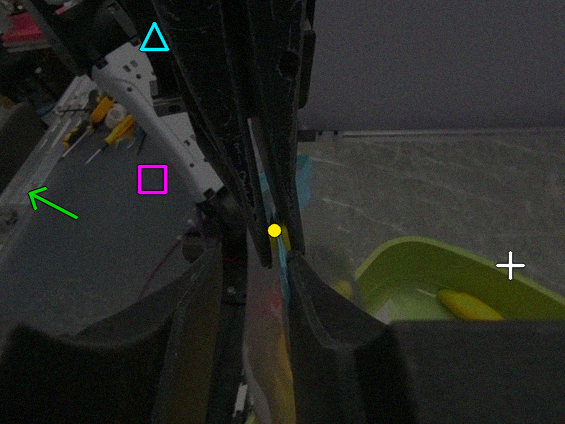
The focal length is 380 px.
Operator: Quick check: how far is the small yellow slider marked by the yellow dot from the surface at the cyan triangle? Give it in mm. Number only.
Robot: 88
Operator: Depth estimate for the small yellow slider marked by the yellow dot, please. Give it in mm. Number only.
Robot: 158
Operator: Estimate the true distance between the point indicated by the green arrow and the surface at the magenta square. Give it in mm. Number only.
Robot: 265
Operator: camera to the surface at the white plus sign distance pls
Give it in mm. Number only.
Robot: 518
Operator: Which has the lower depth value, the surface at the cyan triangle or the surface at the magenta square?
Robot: surface at the cyan triangle
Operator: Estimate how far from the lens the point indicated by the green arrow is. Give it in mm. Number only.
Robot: 744
